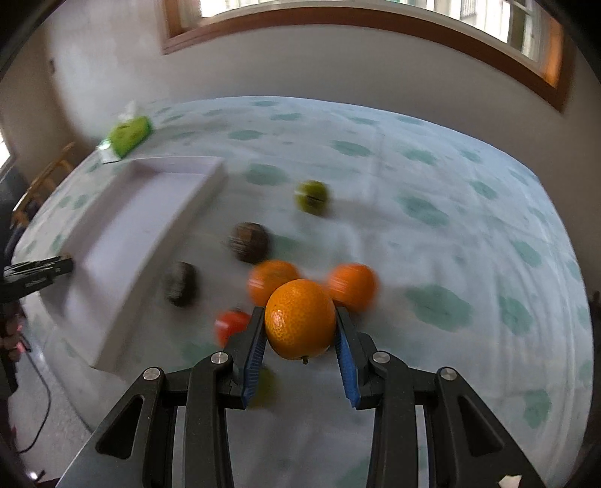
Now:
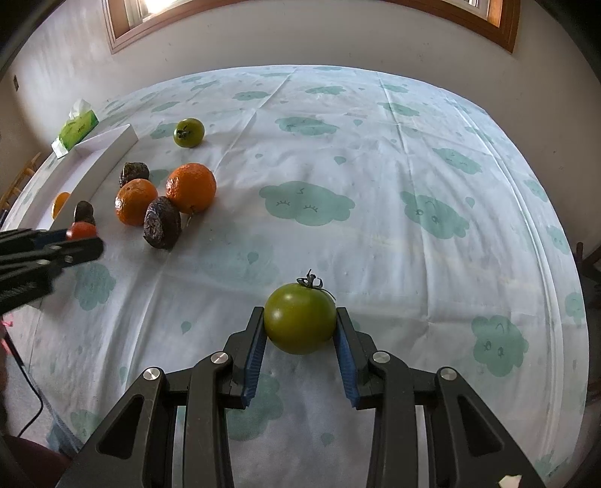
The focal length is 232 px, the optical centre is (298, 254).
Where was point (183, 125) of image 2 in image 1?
[314, 190]
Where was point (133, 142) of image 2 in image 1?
[222, 178]
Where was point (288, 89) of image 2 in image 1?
[386, 148]
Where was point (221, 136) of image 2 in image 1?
[345, 206]
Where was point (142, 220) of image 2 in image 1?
hidden
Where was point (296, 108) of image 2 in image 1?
[407, 182]
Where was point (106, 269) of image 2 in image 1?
hidden
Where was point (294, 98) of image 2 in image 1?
[399, 166]
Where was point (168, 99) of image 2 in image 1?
[245, 124]
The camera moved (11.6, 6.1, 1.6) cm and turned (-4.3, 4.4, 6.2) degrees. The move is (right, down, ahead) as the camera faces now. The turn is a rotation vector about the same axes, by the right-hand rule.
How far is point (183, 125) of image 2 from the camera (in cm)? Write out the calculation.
Same point in image 1: (314, 190)
Lens distortion: too large to triangulate
Depth ≈ 20.3 cm
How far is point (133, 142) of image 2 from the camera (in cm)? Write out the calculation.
Same point in image 1: (222, 178)
Lens distortion: too large to triangulate
Depth ≈ 25.2 cm
